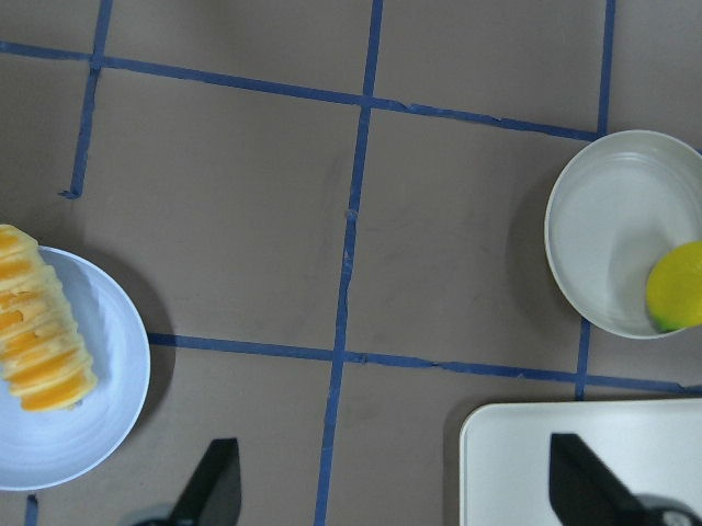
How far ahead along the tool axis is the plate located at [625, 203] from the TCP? 349 mm ahead.
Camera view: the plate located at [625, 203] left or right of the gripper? Easy: right.
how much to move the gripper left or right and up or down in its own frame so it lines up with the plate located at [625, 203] Go 253 mm right and 78 mm up.
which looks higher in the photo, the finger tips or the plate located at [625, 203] The plate located at [625, 203] is higher in the photo.
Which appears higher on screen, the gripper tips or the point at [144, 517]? The gripper tips are higher in the image.
